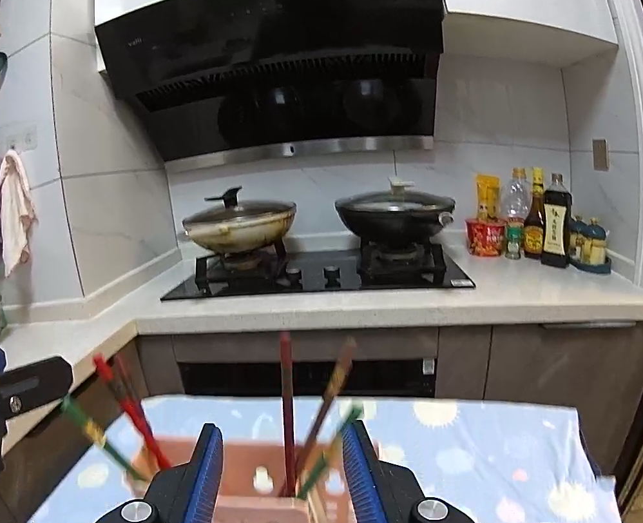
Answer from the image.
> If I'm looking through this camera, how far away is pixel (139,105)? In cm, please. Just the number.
106.3
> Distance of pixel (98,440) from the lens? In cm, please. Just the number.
20.4
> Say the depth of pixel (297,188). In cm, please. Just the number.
132.4
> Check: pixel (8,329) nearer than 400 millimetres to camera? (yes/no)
no
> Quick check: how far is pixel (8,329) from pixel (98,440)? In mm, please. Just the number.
952
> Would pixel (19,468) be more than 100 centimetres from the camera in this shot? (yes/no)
no
